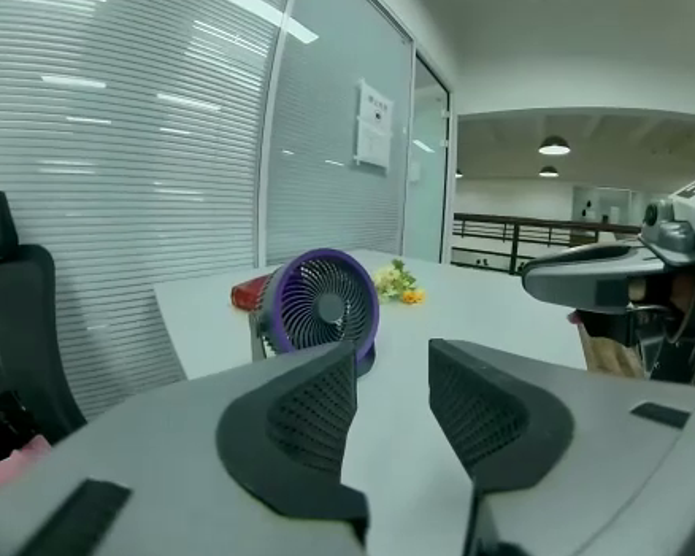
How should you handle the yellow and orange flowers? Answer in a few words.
Gently, without crushing the petals
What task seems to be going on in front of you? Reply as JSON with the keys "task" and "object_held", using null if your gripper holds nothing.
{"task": "tabletop manipulation, possibly reaching for an item on the table", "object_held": null}
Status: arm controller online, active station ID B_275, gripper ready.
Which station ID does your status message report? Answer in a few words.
B_275
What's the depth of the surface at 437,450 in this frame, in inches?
Approx. 9.2 inches
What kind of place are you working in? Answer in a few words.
An office with glass partitions
